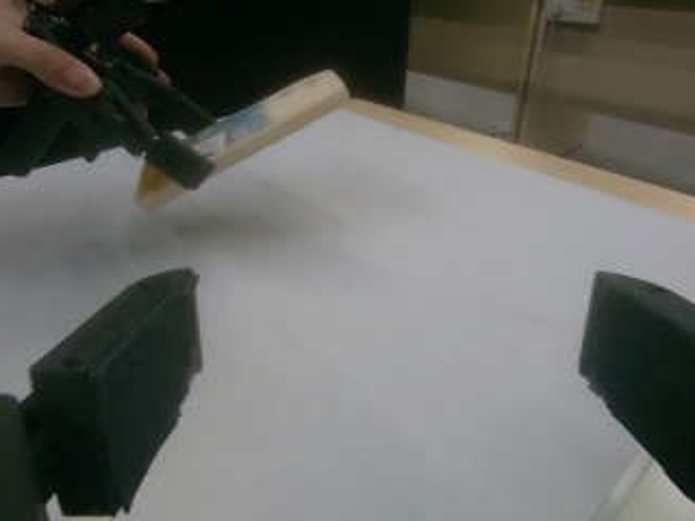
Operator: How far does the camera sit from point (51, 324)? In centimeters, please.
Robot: 30cm
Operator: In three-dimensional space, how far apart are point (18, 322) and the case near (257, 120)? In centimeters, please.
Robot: 21cm
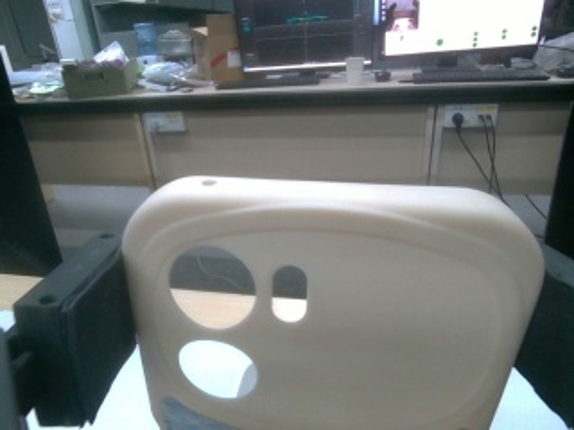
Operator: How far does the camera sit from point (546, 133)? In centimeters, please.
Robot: 138cm
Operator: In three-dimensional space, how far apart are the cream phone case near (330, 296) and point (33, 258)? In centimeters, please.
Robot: 168cm
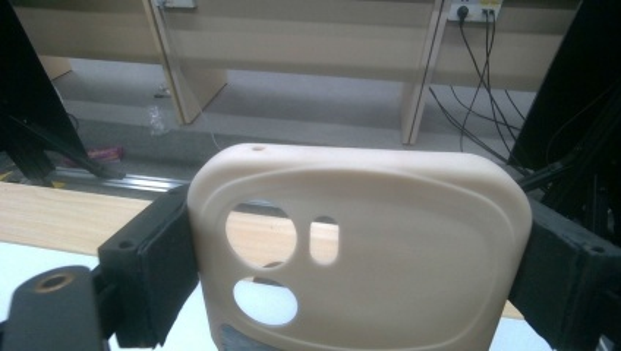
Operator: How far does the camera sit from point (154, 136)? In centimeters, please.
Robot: 164cm
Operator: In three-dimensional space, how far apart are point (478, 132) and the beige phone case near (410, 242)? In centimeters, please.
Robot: 183cm
